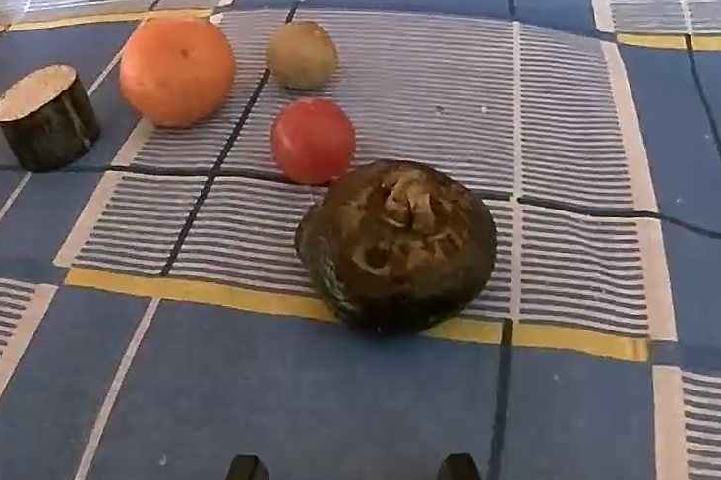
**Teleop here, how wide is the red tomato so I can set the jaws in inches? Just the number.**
1.0

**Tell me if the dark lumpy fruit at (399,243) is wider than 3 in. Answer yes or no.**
No.

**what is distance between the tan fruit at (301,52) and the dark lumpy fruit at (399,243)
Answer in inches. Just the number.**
3.9

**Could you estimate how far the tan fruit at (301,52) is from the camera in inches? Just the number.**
7.7

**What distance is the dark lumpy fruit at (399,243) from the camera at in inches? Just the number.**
5.3

